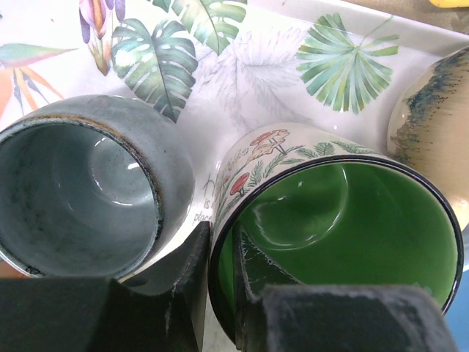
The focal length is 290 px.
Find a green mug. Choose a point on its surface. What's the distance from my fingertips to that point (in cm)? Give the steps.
Where the fingertips would meet: pixel (222, 226), depth: about 14.8 cm
Green mug: pixel (333, 213), depth: about 19.4 cm
Forward = object depth - fingertip depth = 19.4 - 14.8 = 4.6 cm
Right of the fingertips: about 7.3 cm
Down from the fingertips: about -0.1 cm
Straight-line distance = sqrt(forward^2 + right^2 + down^2) = sqrt(4.6^2 + 7.3^2 + (-0.1)^2) = 8.6 cm
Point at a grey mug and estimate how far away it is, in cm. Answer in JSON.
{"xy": [97, 176], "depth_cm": 19.8}
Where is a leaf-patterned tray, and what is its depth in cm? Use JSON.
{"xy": [231, 67], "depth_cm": 19.5}
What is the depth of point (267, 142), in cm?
16.1
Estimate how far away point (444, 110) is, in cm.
14.1
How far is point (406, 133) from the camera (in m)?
0.164
